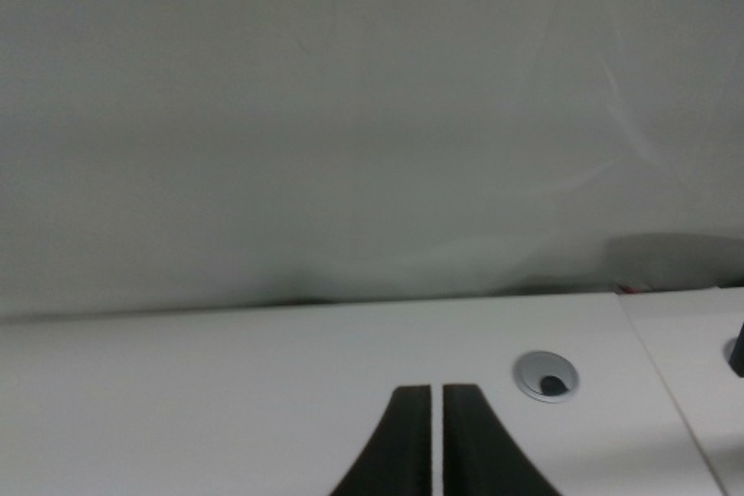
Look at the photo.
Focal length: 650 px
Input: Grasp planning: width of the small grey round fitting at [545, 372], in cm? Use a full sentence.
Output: The true width of the small grey round fitting at [545, 372] is 5.3 centimetres.
